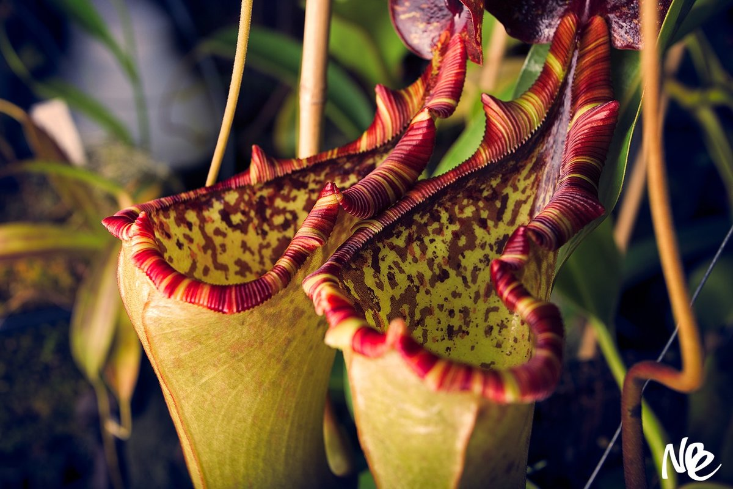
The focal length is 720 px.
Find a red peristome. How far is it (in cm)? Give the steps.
Position in the image: (517, 247)
Endpoints: (426, 379), (602, 21)
Apparent span = √((602 - 426)² + (379 - 21)²) = 399 px
True span ≈ 10.1 cm
Depth = focal length × true span / apparent span = 720 × 10.1 / 399 = 18.2 cm
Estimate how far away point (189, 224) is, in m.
0.21
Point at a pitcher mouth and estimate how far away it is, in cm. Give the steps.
Position in the image: (496, 249)
Endpoints: (399, 355), (608, 41)
Apparent span = √((608 - 399)² + (355 - 41)²) = 377 px
True span ≈ 10.4 cm
Depth = focal length × true span / apparent span = 720 × 10.4 / 377 = 19.9 cm
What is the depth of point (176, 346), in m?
0.19
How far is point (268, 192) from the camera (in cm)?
22.3
